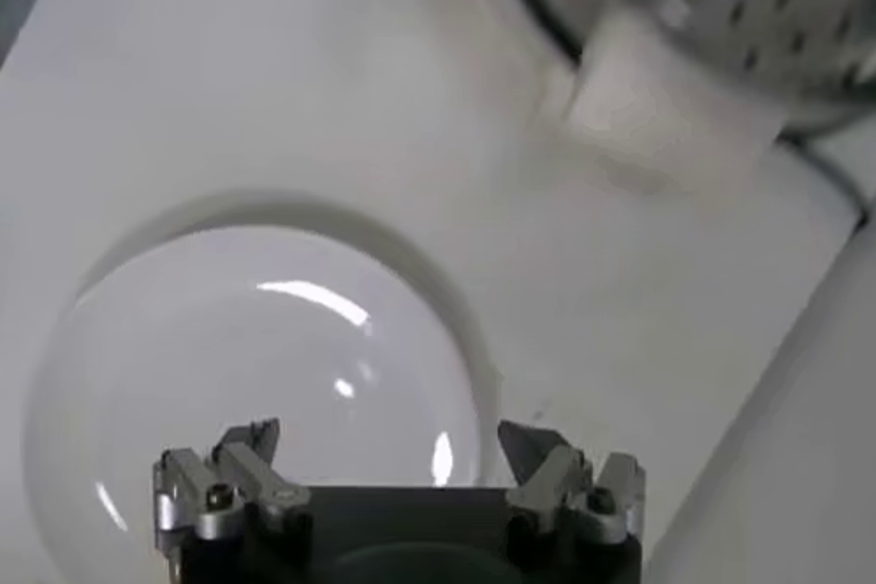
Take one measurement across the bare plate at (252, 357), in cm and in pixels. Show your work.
Actual size ≈ 30.7 cm
Opposite edges: (26, 439), (444, 329)
Apparent size = √((444 − 26)² + (439 − 329)²) = 432 px
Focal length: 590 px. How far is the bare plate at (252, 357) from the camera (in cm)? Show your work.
Distance from the camera = focal length × actual size / apparent size = 590 × 30.7 / 432 = 41.9 cm
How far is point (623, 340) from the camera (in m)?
0.463
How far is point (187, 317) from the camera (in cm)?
40.9
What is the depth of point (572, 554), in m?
0.142
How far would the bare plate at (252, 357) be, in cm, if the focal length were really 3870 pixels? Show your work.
Distance from the camera = focal length × actual size / apparent size = 3870 × 30.7 / 432 = 275.0 cm
